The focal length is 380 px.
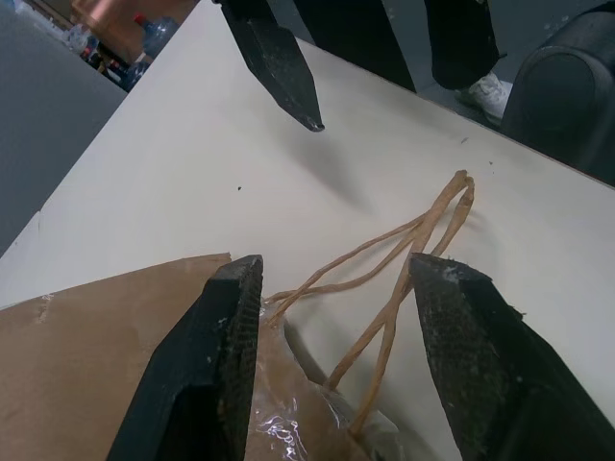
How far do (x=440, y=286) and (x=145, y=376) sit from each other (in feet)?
0.202

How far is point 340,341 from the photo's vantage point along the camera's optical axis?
174 mm

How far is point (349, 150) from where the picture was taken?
233mm

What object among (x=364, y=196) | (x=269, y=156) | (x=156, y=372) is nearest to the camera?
(x=156, y=372)

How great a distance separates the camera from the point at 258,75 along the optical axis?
163mm

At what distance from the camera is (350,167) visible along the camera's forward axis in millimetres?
226

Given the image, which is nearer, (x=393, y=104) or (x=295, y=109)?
(x=295, y=109)

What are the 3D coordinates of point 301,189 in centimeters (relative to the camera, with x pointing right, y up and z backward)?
(-0.3, 2.7, -24.5)

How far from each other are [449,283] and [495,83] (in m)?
0.991

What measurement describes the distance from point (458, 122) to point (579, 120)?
0.171 meters

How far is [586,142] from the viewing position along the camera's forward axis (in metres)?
0.299

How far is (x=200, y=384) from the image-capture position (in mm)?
60

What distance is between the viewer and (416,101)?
0.215 m

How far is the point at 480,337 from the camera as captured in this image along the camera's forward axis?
0.066 m

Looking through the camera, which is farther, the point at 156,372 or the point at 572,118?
the point at 572,118

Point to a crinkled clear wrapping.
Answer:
(307, 426)

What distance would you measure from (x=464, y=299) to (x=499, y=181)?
114 mm

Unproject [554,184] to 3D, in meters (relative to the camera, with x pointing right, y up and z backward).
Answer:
(0.101, 0.019, -0.153)
